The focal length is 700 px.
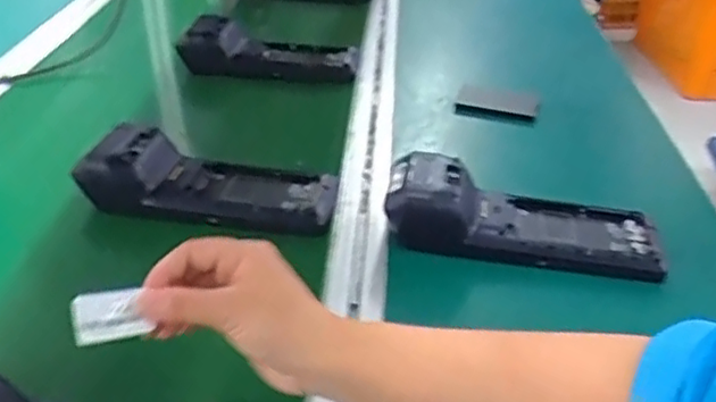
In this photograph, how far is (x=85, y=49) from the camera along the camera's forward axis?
83.7 centimetres

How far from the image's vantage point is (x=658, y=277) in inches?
21.31

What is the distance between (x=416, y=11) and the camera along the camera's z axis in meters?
1.251

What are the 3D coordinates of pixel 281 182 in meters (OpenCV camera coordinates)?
(-0.069, -0.017, 0.638)

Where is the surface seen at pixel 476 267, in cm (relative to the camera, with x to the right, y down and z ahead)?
(9.5, 5.3, 56.2)

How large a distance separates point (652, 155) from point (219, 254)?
47.6 cm

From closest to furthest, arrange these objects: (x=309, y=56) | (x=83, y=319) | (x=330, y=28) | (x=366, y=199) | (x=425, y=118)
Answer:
(x=83, y=319) < (x=366, y=199) < (x=425, y=118) < (x=309, y=56) < (x=330, y=28)

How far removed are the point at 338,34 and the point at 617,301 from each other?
697mm

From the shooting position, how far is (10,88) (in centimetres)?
76.3

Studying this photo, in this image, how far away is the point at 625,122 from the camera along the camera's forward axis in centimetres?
70.8

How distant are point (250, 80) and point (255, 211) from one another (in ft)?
0.959

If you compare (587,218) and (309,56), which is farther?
(309,56)

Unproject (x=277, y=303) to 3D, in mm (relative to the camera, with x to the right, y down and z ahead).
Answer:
(-42, 54, 371)

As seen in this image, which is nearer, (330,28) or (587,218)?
(587,218)

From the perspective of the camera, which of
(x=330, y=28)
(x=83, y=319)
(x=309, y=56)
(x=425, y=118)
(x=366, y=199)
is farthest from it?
(x=330, y=28)

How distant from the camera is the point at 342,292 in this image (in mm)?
550

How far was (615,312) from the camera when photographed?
0.545m

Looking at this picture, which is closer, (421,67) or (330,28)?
(421,67)

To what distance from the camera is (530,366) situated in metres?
0.374

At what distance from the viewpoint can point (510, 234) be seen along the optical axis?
1.831 feet

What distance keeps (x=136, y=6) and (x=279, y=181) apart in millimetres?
762

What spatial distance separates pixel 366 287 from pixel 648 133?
355 millimetres

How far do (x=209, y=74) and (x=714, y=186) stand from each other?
4.796ft
